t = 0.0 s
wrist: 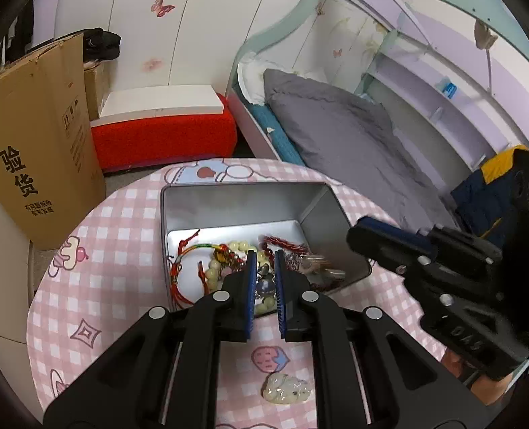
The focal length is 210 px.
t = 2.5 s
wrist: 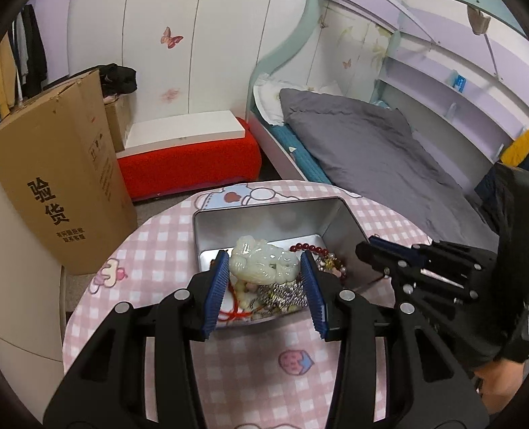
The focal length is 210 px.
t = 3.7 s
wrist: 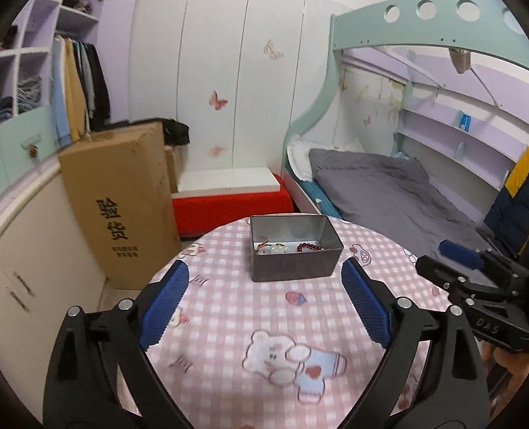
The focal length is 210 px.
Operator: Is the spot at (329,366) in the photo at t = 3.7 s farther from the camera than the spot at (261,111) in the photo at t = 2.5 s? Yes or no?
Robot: No.
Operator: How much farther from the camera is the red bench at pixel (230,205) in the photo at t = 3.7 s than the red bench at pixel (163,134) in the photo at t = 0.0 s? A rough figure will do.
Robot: 38 cm.
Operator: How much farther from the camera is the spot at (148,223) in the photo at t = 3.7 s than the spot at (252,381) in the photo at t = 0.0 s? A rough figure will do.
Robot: 66 cm.
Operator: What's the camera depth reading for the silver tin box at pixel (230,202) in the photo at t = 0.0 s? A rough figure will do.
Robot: Approx. 16 cm.
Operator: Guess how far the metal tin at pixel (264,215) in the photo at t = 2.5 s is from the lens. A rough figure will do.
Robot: Approx. 19 cm.
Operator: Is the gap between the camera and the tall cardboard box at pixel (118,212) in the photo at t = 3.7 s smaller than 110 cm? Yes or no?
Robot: Yes.
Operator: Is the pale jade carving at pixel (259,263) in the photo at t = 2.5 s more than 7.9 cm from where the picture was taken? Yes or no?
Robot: Yes.
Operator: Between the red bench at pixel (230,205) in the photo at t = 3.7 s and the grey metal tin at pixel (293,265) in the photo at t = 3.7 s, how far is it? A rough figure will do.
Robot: Approx. 97 cm.
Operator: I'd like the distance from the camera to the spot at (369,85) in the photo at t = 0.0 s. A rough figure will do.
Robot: Approx. 144 cm.
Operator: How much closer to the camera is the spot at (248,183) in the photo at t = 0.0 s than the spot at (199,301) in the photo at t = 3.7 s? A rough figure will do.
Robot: 13 cm.
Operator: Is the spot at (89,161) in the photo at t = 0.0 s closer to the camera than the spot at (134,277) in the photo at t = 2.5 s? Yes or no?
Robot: No.
